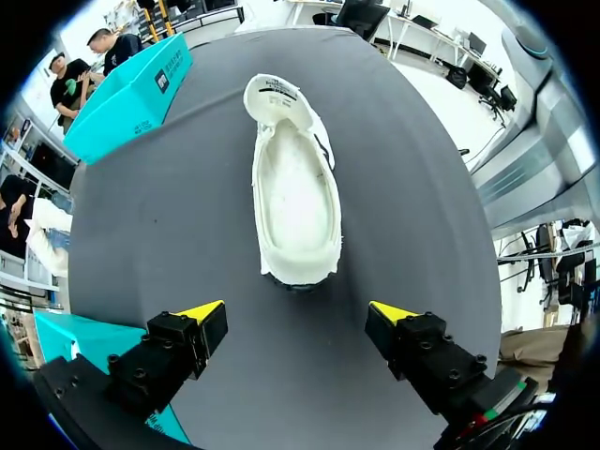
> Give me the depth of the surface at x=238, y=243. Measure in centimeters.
~25.1 centimeters.
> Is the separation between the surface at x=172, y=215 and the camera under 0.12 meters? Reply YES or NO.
NO.
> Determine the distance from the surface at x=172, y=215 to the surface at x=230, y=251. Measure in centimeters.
~11.7 centimeters.
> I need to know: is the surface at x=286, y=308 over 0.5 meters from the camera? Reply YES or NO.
NO.
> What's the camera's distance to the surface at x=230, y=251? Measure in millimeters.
~248 millimeters.
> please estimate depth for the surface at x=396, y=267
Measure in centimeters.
~24.7 centimeters.
